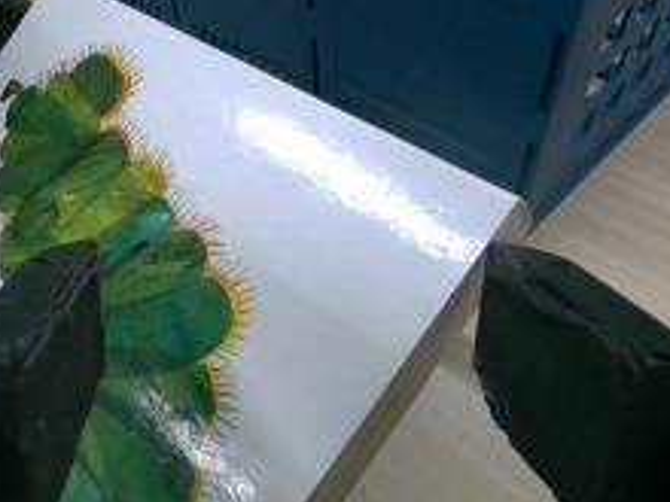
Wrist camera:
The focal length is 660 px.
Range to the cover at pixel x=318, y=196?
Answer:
10.1 cm
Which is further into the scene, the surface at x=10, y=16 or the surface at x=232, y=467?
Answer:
the surface at x=10, y=16
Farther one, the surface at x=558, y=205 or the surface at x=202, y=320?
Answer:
the surface at x=558, y=205
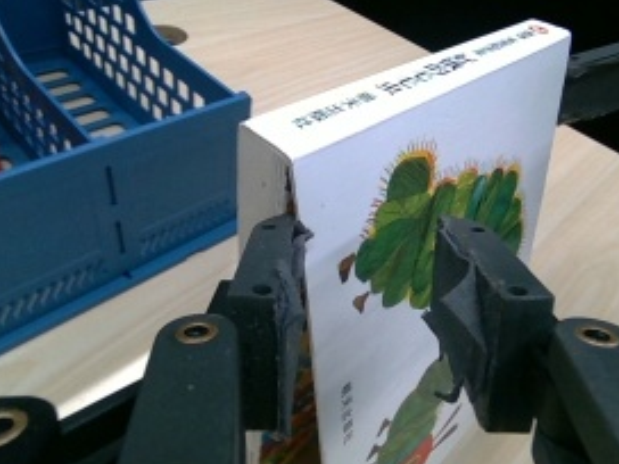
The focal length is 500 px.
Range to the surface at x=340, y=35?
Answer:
56.7 cm
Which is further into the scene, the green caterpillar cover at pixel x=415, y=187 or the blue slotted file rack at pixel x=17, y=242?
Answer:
the blue slotted file rack
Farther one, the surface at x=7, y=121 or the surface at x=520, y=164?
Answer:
the surface at x=7, y=121
